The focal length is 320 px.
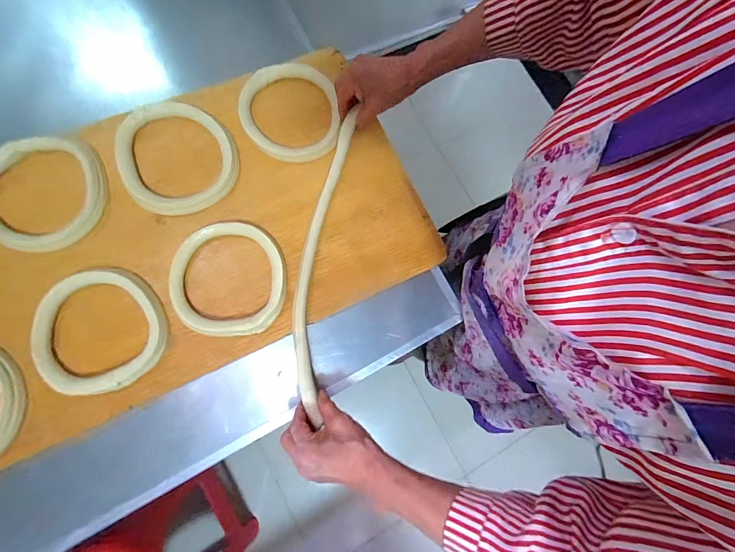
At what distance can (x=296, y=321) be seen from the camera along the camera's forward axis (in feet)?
1.519

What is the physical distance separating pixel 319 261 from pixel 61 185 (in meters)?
0.407

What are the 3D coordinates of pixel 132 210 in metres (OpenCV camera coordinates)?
(-0.345, -0.097, 0.477)

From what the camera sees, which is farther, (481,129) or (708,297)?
(481,129)

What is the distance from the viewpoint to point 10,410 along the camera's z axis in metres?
0.424

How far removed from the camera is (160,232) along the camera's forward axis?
48.3cm

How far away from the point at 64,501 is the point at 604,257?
626 mm

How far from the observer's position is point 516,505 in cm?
30.6

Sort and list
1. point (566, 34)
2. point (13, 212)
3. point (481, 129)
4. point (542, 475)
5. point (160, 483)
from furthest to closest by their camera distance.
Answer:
point (481, 129)
point (542, 475)
point (13, 212)
point (160, 483)
point (566, 34)

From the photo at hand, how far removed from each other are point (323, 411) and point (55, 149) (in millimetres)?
552

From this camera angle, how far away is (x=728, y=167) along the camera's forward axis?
0.148 metres

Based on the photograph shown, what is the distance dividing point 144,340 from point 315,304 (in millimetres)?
239

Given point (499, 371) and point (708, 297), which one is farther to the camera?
point (499, 371)

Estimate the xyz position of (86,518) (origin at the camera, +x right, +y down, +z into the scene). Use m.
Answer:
(-0.346, 0.299, 0.401)

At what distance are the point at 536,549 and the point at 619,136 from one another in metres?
0.316

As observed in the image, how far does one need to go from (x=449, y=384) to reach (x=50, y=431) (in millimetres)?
605

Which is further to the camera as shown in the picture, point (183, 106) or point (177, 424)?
point (183, 106)

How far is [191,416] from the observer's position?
43.8cm

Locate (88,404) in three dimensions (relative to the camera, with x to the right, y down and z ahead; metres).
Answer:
(-0.370, 0.170, 0.431)

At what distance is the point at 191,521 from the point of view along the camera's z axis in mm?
1174

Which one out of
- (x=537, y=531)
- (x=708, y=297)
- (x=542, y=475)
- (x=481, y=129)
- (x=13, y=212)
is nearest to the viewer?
(x=708, y=297)

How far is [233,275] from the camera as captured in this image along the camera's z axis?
1.565 feet

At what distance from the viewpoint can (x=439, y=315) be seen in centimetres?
49.5
